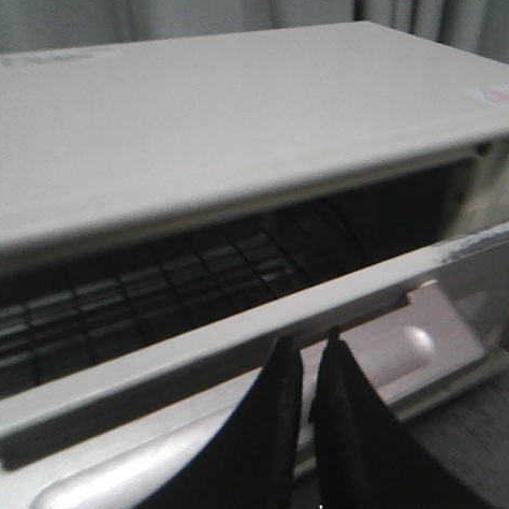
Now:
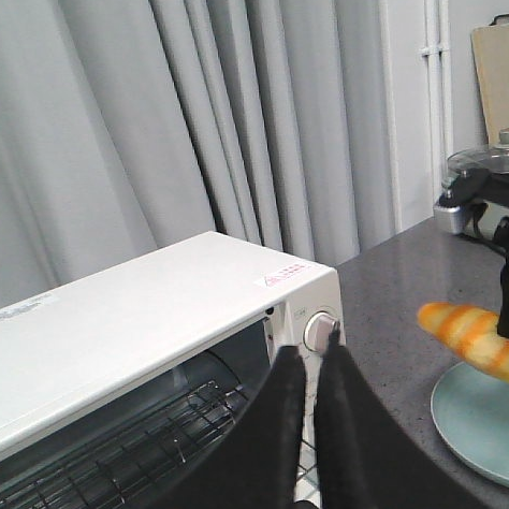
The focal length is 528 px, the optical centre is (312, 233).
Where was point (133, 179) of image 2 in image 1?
out of view
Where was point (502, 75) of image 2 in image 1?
out of view
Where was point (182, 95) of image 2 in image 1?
out of view
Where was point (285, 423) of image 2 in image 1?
on the gripper
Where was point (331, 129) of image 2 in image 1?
out of view
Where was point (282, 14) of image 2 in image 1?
out of view
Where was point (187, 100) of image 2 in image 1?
out of view
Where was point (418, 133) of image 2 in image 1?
out of view
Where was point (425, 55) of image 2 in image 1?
out of view
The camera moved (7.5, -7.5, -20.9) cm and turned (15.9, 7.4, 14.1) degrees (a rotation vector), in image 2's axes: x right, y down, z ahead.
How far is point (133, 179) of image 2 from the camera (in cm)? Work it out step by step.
In image 1: out of view, so can't triangulate
Depth by eye ≈ 71.2 cm
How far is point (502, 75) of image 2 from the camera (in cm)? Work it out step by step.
In image 1: out of view, so can't triangulate
Depth by eye ≈ 117.2 cm
